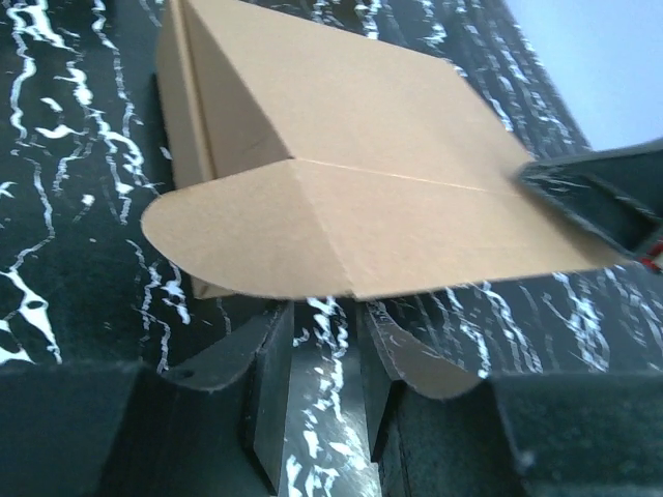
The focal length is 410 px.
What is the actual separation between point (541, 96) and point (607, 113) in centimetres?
13.3

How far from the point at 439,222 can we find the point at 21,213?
21.6cm

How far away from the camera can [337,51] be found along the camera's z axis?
0.859 ft

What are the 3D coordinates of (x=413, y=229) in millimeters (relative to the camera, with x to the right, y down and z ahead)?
(34, -10, 168)

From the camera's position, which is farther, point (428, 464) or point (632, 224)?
point (632, 224)

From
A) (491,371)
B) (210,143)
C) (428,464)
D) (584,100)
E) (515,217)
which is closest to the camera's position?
(428,464)

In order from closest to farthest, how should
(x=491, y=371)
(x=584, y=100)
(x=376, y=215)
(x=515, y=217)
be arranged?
1. (x=376, y=215)
2. (x=515, y=217)
3. (x=491, y=371)
4. (x=584, y=100)

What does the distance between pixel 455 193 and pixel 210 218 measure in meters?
0.131

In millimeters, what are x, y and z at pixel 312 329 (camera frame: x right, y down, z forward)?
(-14, 51, 268)

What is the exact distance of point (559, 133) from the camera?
1.960 ft

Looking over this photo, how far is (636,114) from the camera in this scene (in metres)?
0.624

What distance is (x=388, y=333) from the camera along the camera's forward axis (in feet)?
0.340

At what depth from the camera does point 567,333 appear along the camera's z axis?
40.3cm

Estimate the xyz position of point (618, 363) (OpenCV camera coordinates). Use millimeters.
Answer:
(304, 119, 425)

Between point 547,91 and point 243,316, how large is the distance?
635 millimetres

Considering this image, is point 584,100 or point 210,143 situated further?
point 584,100

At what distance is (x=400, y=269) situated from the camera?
5.72 inches

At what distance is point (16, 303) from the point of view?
0.195 metres

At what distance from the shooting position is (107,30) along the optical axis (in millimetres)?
284

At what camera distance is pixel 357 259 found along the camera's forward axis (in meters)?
0.136

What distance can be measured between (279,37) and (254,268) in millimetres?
169

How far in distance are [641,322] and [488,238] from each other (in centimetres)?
42.6

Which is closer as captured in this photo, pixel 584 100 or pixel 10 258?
pixel 10 258
